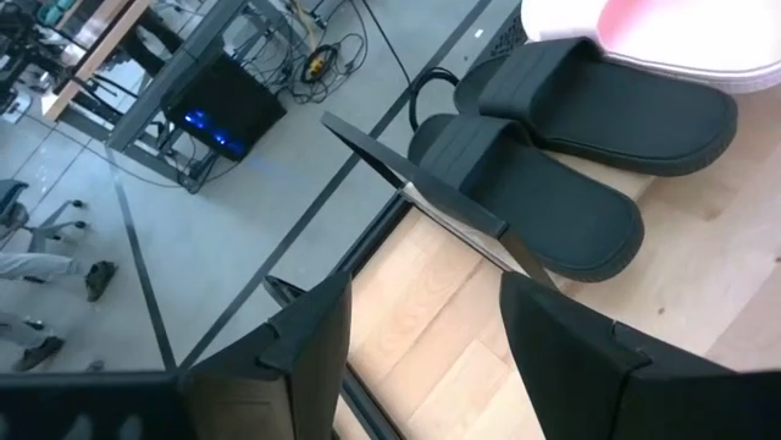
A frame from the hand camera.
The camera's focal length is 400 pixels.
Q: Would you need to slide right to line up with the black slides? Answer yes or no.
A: yes
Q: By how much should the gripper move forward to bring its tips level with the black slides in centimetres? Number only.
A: 22
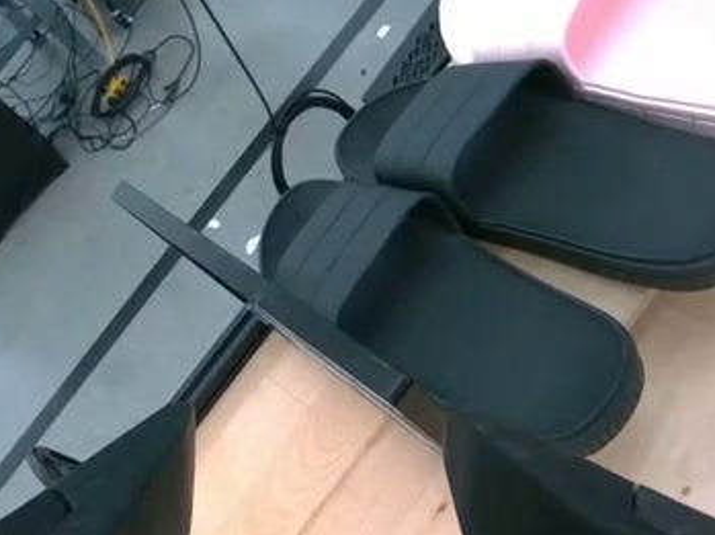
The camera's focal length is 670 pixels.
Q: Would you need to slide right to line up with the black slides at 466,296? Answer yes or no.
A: yes
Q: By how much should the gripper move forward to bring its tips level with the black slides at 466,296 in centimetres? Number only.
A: 23
